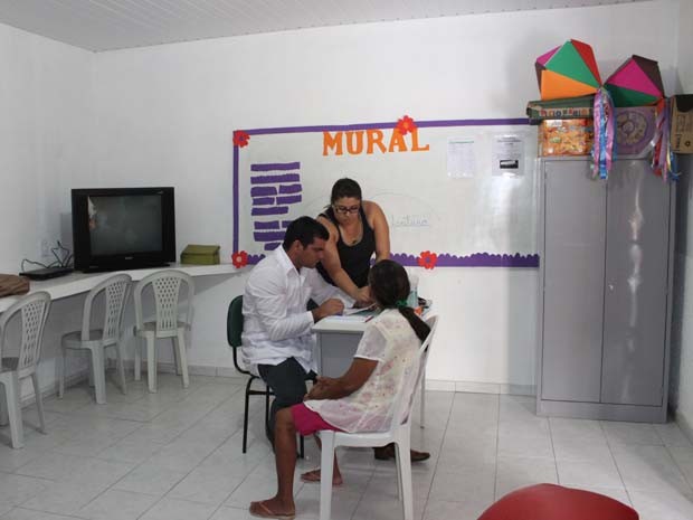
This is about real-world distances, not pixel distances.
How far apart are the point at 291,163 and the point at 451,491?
269 centimetres

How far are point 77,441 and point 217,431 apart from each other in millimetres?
797

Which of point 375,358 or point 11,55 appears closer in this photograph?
point 375,358

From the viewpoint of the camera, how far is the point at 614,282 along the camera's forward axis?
4.00 meters

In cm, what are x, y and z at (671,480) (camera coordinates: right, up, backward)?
(159, -108, -324)

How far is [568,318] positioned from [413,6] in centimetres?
220

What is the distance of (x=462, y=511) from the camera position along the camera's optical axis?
2959mm

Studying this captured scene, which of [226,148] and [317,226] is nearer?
[317,226]

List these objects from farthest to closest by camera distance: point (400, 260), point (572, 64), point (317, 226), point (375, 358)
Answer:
point (400, 260)
point (572, 64)
point (317, 226)
point (375, 358)

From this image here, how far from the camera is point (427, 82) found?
460 centimetres

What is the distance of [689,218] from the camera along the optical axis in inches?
154

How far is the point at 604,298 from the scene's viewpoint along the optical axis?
158 inches

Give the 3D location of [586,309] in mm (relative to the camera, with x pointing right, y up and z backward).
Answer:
(1470, -302, -4051)

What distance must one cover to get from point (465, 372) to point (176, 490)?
2.27 metres

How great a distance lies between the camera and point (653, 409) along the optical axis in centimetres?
400

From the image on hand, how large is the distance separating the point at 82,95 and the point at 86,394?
2305 mm

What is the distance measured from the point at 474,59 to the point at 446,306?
5.63ft

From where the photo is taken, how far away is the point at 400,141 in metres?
4.67

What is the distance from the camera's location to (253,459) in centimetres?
357

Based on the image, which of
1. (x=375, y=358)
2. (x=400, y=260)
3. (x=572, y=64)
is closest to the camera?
(x=375, y=358)

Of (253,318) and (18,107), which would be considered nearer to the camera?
(253,318)

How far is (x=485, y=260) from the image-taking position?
15.1ft

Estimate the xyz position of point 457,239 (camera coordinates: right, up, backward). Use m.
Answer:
(0.78, 0.14, -4.63)
